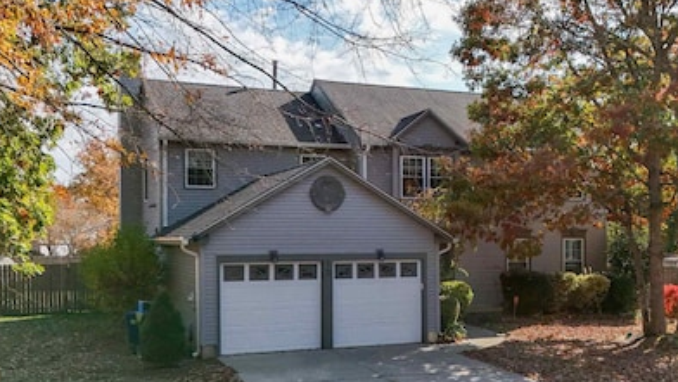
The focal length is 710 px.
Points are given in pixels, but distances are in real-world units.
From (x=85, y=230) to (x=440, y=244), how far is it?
26.6 metres

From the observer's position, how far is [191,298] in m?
15.7

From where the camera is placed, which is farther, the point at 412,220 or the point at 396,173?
the point at 396,173

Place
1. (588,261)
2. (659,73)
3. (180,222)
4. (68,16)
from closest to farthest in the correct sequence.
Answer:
1. (68,16)
2. (659,73)
3. (180,222)
4. (588,261)

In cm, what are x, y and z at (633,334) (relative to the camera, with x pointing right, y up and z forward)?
(735, -358, 1718)

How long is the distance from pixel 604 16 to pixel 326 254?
792 centimetres

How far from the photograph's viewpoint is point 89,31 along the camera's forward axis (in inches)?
212

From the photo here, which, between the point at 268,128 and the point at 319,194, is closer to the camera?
the point at 319,194

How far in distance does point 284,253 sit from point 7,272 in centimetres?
1202

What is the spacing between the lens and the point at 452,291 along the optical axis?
721 inches

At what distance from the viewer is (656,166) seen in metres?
15.1

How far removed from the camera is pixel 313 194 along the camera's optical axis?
1577 centimetres

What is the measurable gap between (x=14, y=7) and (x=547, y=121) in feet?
40.3

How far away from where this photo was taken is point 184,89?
540 centimetres

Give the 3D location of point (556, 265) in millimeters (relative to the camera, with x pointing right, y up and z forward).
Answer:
(7192, -2464, 23102)

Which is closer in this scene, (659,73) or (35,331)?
(659,73)

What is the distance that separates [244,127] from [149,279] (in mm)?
12937

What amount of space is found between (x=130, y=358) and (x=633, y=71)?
12146 millimetres

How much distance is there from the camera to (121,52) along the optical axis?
5.79 metres

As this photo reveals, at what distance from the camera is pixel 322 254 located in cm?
1572

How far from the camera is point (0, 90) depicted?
4.98 meters

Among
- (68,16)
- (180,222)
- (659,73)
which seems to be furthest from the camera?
(180,222)

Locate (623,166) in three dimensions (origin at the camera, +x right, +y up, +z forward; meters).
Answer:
(6.14, 0.52, 14.99)
